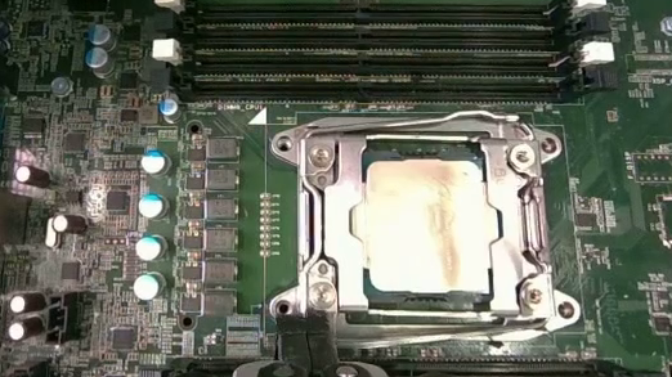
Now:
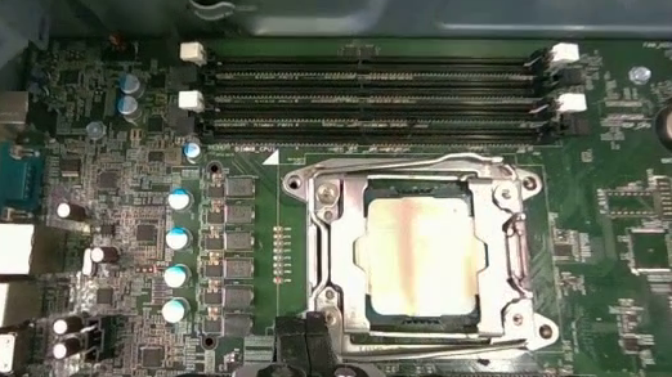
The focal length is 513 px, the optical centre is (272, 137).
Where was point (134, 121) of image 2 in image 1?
[105, 77]
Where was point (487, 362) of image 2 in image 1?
[500, 344]
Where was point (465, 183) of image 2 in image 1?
[476, 144]
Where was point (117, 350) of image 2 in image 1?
[84, 331]
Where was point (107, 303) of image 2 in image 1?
[73, 278]
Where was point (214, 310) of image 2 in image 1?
[193, 286]
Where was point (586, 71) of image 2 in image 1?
[611, 21]
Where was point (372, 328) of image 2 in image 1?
[371, 306]
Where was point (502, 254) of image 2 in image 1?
[518, 223]
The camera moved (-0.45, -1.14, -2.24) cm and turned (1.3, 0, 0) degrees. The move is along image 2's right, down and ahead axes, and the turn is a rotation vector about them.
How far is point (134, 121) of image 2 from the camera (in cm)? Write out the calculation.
Same point in image 1: (105, 77)
Lens distortion: small
With the camera's turn undone = (105, 77) rotated by (-1.3, 0, 0) degrees = (105, 89)
Disparity in y = 89 − 121 = -32 px
Pixels from centre = 89 − 137 = -48 px
Depth = (focal length × move down − pixels from centre × move ahead) / disparity = (513 × (-1.14) − (-48) × (-2.24)) / (-32) = (-584.82 − 107.52) / (-32) = -692.34 / (-32) = 21.6 cm
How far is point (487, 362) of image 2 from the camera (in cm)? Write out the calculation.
Same point in image 1: (500, 344)
Lens distortion: small
With the camera's turn undone = (500, 344) rotated by (-1.3, 0, 0) degrees = (502, 358)
Disparity in x = 502 − 487 = 15 px
Pixels from centre = 502 − 272 = 230 px
Depth = (focal length × move right − pixels from centre × move ahead) / disparity = (513 × (-0.45) − 230 × (-2.24)) / 15 = (-230.85 − (-515.2)) / 15 = 284.35 / 15 = 19.0 cm
